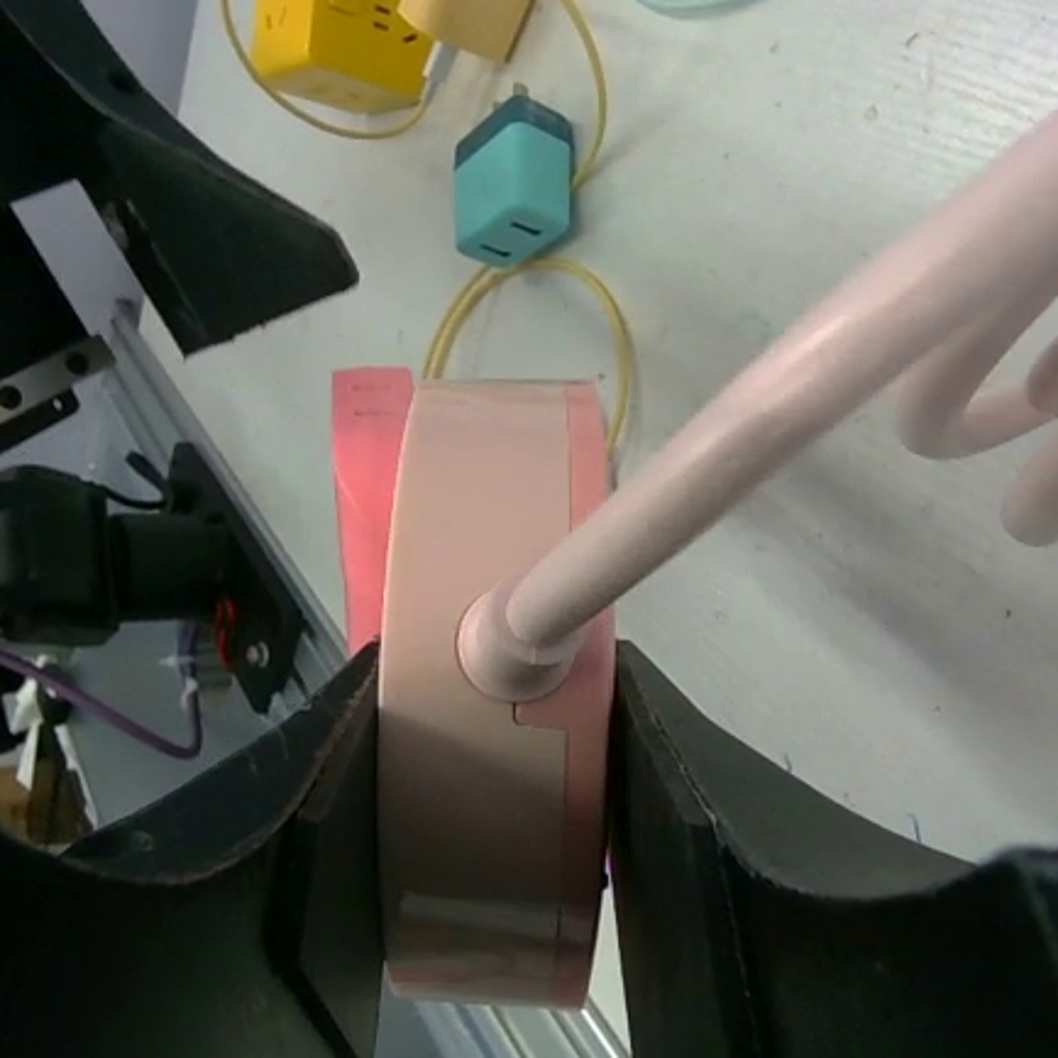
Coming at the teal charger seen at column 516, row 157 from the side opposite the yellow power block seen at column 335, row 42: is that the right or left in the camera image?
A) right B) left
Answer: A
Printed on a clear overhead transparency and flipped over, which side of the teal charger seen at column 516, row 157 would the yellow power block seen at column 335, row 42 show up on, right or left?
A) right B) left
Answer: A
